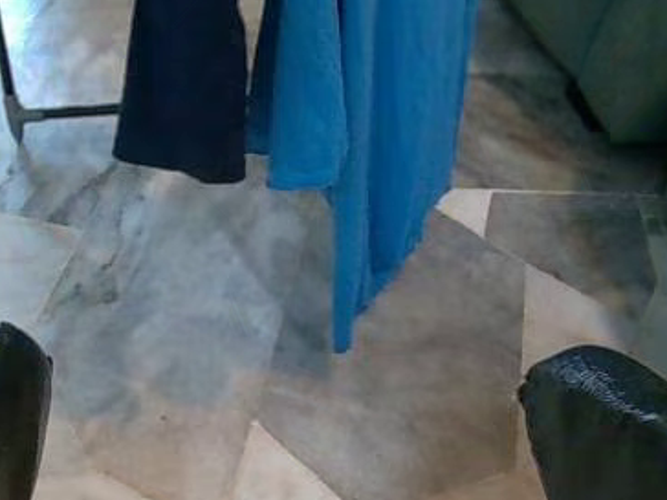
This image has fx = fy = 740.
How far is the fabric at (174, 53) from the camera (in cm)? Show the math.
Actual span: about 8.7 cm
Endpoints: (129, 52), (244, 55)
Span in the image = sqrt((244 - 129)^2 + (55 - 52)^2) = 115 px
Depth = focal length * actual span / span in the image = 740 * 8.7 / 115 = 56.0 cm
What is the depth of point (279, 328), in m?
0.96
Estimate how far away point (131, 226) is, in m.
1.07
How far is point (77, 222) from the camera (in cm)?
107.4
